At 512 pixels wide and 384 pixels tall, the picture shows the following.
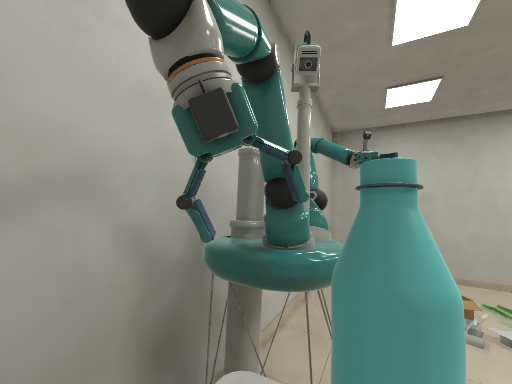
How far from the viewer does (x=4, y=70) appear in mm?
501

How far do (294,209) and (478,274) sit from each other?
4379mm

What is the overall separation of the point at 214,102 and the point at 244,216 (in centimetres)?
68.8

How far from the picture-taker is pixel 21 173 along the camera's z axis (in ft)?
1.718

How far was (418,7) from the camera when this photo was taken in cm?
175.8

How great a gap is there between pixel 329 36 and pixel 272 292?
2425 millimetres

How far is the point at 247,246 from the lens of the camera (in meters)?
0.649

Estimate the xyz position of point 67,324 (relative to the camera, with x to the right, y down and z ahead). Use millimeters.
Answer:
(-516, 363, 600)

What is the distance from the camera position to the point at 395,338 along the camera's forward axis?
112 millimetres

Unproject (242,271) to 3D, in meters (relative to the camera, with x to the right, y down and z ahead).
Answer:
(-0.036, 0.214, 0.589)

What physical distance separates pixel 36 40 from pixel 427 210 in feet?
15.355

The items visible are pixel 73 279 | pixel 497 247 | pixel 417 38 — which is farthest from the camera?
pixel 497 247

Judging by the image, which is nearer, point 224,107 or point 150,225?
point 224,107

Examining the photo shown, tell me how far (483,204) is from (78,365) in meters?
4.842

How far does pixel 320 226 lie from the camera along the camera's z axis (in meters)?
0.871

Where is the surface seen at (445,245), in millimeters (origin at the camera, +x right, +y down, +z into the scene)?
(3039, 858, 3511)

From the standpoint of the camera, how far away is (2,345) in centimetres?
49.5

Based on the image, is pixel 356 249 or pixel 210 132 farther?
pixel 210 132

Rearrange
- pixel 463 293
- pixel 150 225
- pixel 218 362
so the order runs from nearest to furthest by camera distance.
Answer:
pixel 150 225 → pixel 218 362 → pixel 463 293

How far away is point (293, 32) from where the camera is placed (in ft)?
6.854

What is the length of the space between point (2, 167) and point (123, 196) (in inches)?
11.10

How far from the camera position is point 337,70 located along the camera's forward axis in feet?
8.549

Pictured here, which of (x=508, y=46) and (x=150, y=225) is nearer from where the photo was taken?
(x=150, y=225)
